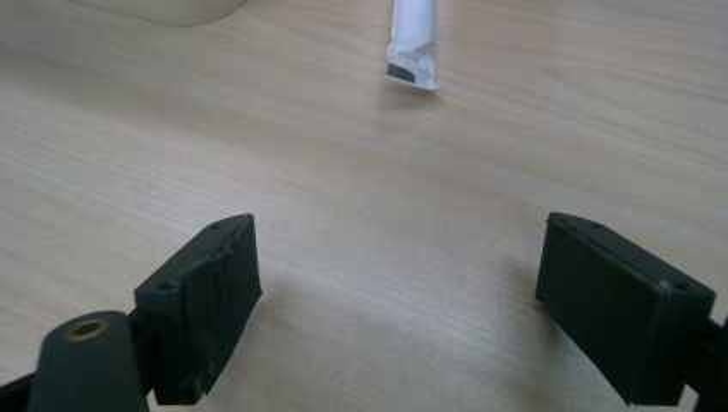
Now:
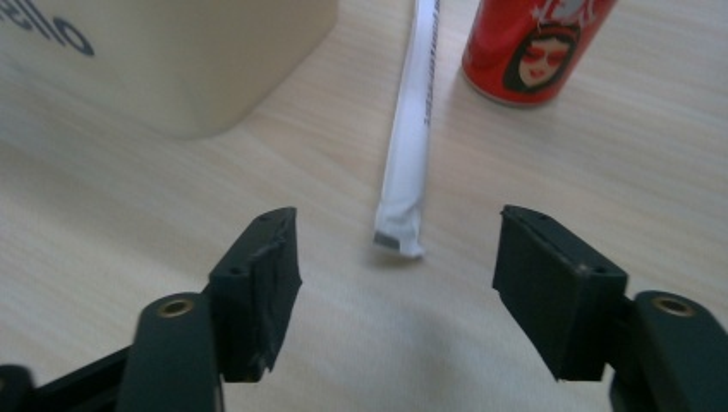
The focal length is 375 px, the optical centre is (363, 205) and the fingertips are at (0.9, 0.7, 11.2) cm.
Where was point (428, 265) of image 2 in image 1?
[446, 102]
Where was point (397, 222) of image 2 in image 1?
[410, 58]
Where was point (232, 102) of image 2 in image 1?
out of view
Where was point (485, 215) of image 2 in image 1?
[502, 58]
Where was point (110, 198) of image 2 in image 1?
[119, 80]
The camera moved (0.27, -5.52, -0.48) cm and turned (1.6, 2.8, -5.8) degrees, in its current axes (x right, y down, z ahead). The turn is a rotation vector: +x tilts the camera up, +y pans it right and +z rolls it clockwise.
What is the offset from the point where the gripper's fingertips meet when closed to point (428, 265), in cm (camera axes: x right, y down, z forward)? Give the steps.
In image 1: (446, 102)
Lens distortion: small
Without the rotation = (446, 102) rotated by (-1.6, -2.8, 5.8) degrees = (436, 122)
Disparity in y = 122 - 265 = -143 px
Pixels from centre = 122 - 205 = -83 px
Depth = (focal length · move down - pixels from centre · move ahead) / disparity = (375 · (-5.52) - (-83) · (-0.48)) / (-143) = (-2070 - 39.84) / (-143) = -2109.84 / (-143) = 14.8 cm
Right of the camera = (x - centre x) · depth / focal length = (428 - 363) · 14.8 / 375 = 2.6 cm
Down from the camera = (y - centre y) · depth / focal length = (265 - 205) · 14.8 / 375 = 2.4 cm
From the fingertips = (right, down, depth) - fingertips = (2.6, 2.4, 14.8) - (0.9, 0.7, 11.2) = (1.7, 1.7, 3.6) cm
Is that point where the fingertips would close? no
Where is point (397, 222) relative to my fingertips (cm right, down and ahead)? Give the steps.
In image 1: (410, 58)
Lens distortion: small
Without the rotation = (410, 58) rotated by (-1.6, -2.8, 5.8) degrees = (405, 75)
Disparity in y = 75 - 222 = -147 px
Pixels from centre = 75 - 205 = -130 px
Depth = (focal length · move down - pixels from centre · move ahead) / disparity = (375 · (-5.52) - (-130) · (-0.48)) / (-147) = (-2070 - 62.4) / (-147) = -2132.4 / (-147) = 14.5 cm
Right of the camera = (x - centre x) · depth / focal length = (397 - 363) · 14.5 / 375 = 1.3 cm
Down from the camera = (y - centre y) · depth / focal length = (222 - 205) · 14.5 / 375 = 0.7 cm
From the fingertips = (right, down, depth) - fingertips = (1.3, 0.7, 14.5) - (0.9, 0.7, 11.2) = (0.4, 0.0, 3.3) cm
Is that point where the fingertips would close? no
